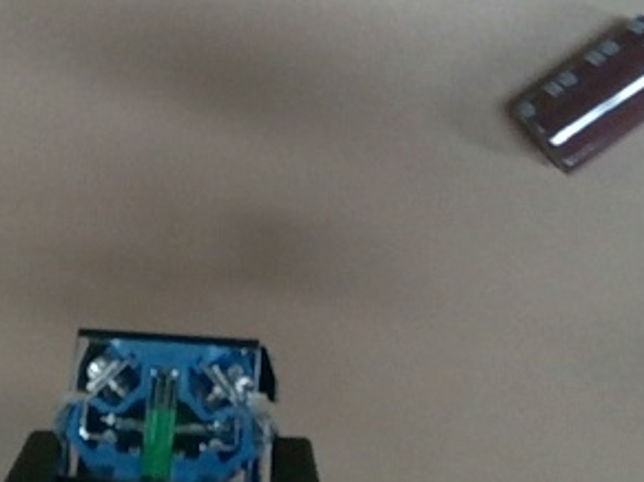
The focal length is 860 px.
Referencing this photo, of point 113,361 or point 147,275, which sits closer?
point 113,361

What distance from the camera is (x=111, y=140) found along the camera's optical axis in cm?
30.4

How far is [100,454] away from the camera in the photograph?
0.477 ft

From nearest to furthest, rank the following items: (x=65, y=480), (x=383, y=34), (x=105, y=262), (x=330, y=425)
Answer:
(x=65, y=480)
(x=383, y=34)
(x=105, y=262)
(x=330, y=425)

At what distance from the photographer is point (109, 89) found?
29.8cm

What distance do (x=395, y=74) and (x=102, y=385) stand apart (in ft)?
0.607

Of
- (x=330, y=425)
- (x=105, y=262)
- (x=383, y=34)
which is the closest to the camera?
(x=383, y=34)

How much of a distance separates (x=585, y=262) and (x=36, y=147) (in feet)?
0.676

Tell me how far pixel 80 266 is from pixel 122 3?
100 mm

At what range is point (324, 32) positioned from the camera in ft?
0.967

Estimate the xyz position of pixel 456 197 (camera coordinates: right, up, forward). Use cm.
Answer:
(4.8, 1.6, 31.7)

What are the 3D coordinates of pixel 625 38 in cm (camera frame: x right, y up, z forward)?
(9.7, 6.6, 28.3)

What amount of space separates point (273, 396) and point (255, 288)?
169mm

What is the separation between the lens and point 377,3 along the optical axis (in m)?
0.293

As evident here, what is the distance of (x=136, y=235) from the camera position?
1.036 feet

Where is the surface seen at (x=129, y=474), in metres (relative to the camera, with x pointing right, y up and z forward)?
(-0.032, -0.039, 0.144)

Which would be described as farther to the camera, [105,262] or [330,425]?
[330,425]

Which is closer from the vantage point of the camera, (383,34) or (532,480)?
(383,34)

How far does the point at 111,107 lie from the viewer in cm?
30.0

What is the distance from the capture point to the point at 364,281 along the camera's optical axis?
326 mm

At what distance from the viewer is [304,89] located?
0.301 m

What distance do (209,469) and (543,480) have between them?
24.5 cm

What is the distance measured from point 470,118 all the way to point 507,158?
0.066 ft
